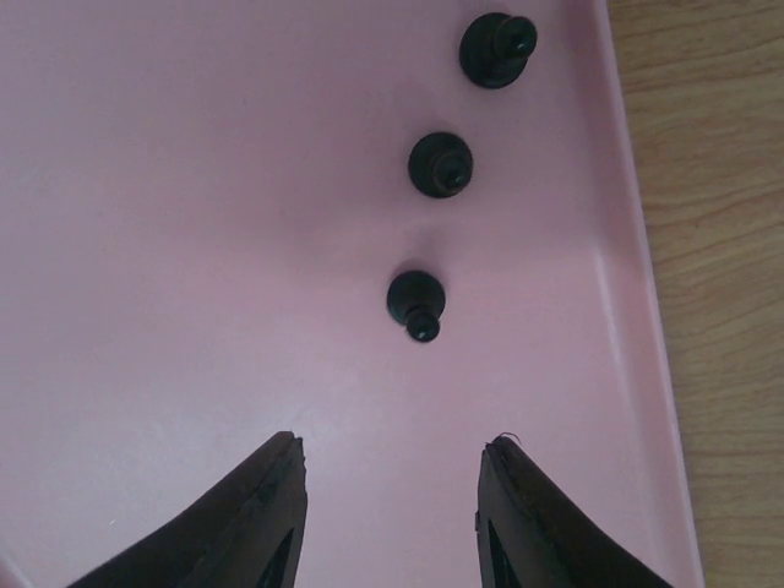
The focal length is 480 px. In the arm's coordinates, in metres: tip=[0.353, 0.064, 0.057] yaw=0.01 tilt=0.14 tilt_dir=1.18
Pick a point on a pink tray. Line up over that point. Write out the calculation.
Pink tray: pixel (213, 214)
Where the gripper would land: (390, 362)
Error right in the image: about -0.045 m
Error up in the image: about 0.042 m
Image right, in the arm's axes = (cos(yaw), sin(yaw)) = (cos(0.01), sin(0.01)) = (1.000, 0.010)
Image up, in the arm's axes = (-sin(yaw), cos(yaw)) = (-0.010, 1.000)
Move = error right * image right + error up * image up = -0.045 * (1.000, 0.010) + 0.042 * (-0.010, 1.000) = (-0.045, 0.042) m
New position = tip + move = (0.353, 0.064) + (-0.045, 0.042) = (0.308, 0.106) m
Distance to move = sqrt((-0.045)^2 + 0.042^2) = 0.062 m
Lined up before moving (within 0.02 m)? 0.062 >= 0.02, so no
